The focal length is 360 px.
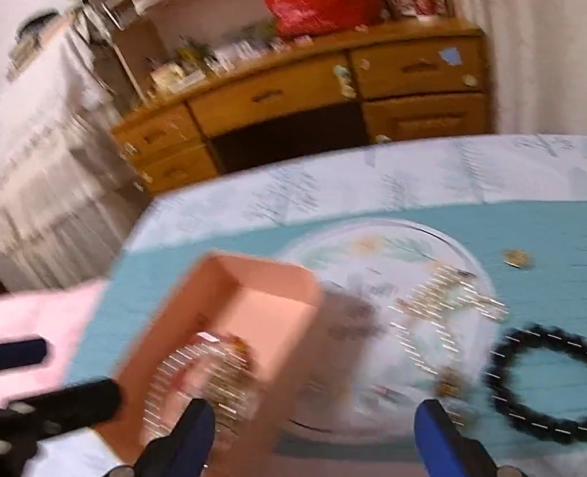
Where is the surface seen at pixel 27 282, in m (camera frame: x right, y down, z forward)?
(-1.567, 0.161, 1.641)

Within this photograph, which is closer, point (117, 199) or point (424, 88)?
point (424, 88)

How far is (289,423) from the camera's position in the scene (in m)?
0.202

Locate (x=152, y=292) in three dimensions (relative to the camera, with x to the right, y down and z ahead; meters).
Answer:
(-0.157, 0.054, 0.367)

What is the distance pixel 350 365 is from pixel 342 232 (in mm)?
140

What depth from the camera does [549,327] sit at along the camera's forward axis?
0.186 metres

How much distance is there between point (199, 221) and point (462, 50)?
0.762 metres

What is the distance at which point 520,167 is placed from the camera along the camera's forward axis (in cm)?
32.2

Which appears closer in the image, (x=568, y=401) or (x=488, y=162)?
(x=568, y=401)

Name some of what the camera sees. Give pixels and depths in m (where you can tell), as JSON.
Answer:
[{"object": "tray", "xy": [256, 306], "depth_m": 0.291}, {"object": "pearl necklace", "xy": [426, 299]}, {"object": "black bracelet", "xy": [553, 384]}]

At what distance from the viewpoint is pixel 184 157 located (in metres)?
1.134

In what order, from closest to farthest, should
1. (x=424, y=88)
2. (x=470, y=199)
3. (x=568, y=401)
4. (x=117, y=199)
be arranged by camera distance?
(x=568, y=401), (x=470, y=199), (x=424, y=88), (x=117, y=199)

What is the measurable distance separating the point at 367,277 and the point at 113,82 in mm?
1363

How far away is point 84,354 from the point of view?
1.093ft

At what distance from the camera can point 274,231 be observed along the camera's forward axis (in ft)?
1.200

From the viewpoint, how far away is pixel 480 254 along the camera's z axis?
25.5cm

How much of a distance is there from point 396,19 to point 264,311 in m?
1.133

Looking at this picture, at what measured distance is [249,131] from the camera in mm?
1048
